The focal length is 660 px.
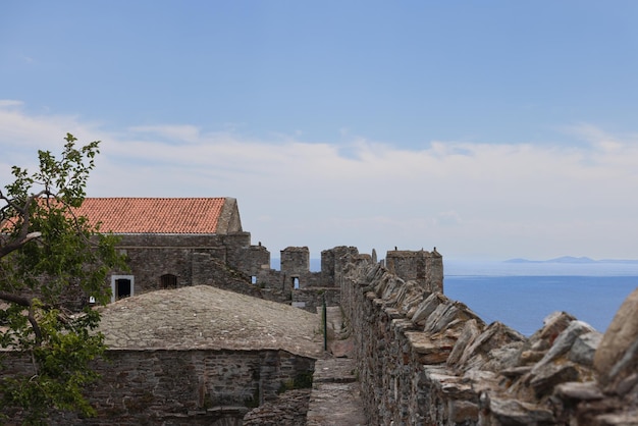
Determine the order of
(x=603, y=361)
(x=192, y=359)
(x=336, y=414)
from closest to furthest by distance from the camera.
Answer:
(x=603, y=361) → (x=336, y=414) → (x=192, y=359)

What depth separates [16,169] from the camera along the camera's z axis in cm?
1486

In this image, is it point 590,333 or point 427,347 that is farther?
point 427,347

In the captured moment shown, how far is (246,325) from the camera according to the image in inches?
703

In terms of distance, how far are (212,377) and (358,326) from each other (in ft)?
17.4

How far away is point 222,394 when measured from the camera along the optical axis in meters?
16.5

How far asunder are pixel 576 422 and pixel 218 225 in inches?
1304

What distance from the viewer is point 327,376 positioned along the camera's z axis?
510 inches

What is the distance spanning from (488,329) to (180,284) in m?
30.7

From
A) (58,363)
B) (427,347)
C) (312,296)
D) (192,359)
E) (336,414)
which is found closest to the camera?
(427,347)

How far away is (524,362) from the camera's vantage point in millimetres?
2707

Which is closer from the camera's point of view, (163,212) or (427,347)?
(427,347)

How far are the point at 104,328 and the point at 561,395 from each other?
16880 millimetres

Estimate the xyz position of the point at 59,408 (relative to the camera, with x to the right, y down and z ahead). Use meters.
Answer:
(-4.91, 3.70, 12.49)

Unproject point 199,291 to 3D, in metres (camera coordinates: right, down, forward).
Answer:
(-3.89, 2.57, 21.44)

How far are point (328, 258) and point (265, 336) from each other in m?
16.4

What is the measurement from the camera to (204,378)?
1648 centimetres

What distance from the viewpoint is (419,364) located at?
426 centimetres

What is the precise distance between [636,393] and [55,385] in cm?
1261

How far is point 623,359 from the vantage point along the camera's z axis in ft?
6.54

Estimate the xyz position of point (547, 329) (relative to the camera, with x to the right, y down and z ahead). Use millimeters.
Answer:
(957, 488, 2758)

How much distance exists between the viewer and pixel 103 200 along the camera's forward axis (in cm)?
3775

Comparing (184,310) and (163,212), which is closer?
(184,310)
